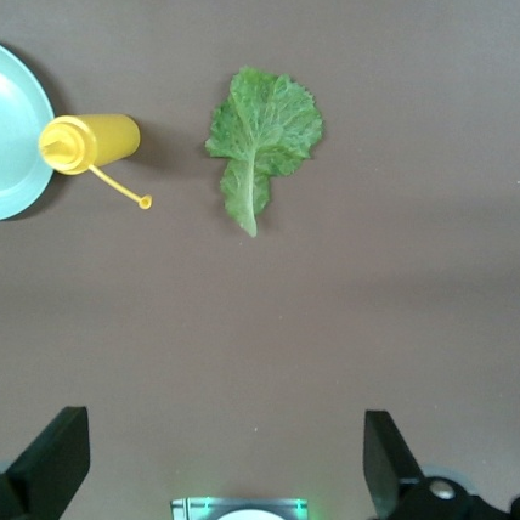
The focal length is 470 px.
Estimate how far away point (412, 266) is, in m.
0.551
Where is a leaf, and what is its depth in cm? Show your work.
Pixel: (267, 125)
Endpoints: (221, 190), (294, 82)
Span in the image = √((294 - 221)² + (190 - 82)²) = 130 px
Real span ≈ 13.7 cm
Depth = focal length × real span / span in the image = 470 × 13.7 / 130 = 49.5 cm
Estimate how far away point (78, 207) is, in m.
0.546
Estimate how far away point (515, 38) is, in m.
0.474
